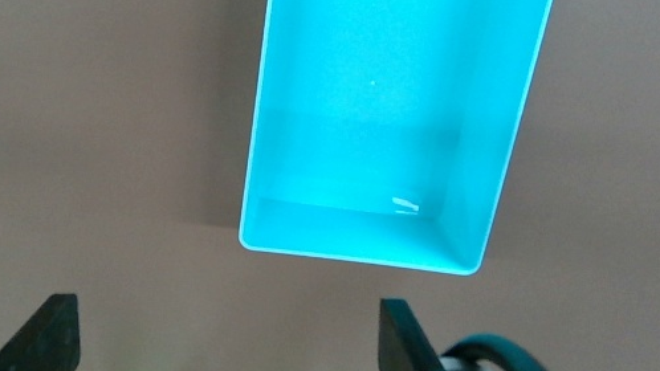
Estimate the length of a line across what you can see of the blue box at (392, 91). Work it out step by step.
Real size ≈ 26.3 cm
Opposite edges: (258, 74), (522, 108)
Size in pixels = √((522 − 258)² + (108 − 74)²) = 266 px
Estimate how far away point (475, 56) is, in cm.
54.9
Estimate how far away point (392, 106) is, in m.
0.567
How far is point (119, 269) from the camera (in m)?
0.630
